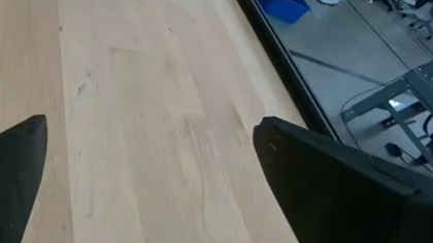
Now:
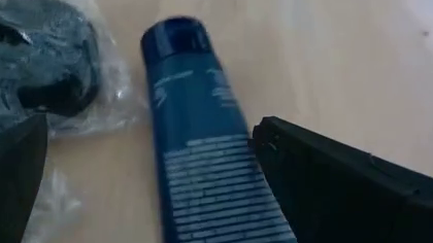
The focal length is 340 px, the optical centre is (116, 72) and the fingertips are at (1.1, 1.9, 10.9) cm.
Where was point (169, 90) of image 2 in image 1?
out of view
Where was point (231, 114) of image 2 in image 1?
out of view
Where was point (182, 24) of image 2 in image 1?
out of view
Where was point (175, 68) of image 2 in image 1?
out of view
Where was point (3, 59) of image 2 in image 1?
out of view
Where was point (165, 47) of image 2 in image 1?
out of view
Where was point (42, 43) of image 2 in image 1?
out of view
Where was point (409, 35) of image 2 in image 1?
[51, 29]
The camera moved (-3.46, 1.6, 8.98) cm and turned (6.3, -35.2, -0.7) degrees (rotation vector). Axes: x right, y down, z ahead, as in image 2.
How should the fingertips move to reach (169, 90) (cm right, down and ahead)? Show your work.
In image 1: out of view, so can't triangulate
Depth by eye ≈ 11.5 cm
Right of the camera = (x - centre x) · depth / focal length = (169 - 116) · 11.5 / 340 = 1.8 cm
Down from the camera = (y - centre y) · depth / focal length = (90 - 72) · 11.5 / 340 = 0.6 cm
From the fingertips = (right, down, depth) - fingertips = (1.8, 0.6, 11.5) - (1.1, 1.9, 10.9) = (0.7, -1.3, 0.6) cm
Between the fingers? maybe
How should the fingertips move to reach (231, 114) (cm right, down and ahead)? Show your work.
In image 1: out of view, so can't triangulate
Depth by eye ≈ 10.8 cm
Right of the camera = (x - centre x) · depth / focal length = (231 - 116) · 10.8 / 340 = 3.7 cm
Down from the camera = (y - centre y) · depth / focal length = (114 - 72) · 10.8 / 340 = 1.3 cm
From the fingertips = (right, down, depth) - fingertips = (3.7, 1.3, 10.8) - (1.1, 1.9, 10.9) = (2.6, -0.6, -0.1) cm
Between the fingers? maybe
